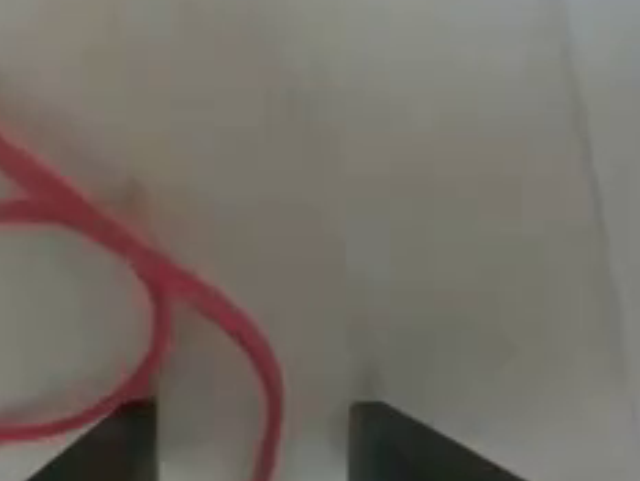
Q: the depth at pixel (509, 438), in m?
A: 0.115 m
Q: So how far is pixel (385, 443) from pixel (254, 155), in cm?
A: 3.4 cm
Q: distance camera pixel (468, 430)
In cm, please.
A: 11.4 cm
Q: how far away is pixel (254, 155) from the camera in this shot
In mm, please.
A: 100 mm
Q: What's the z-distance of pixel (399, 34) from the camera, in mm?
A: 98 mm
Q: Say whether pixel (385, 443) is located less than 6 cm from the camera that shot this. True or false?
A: false
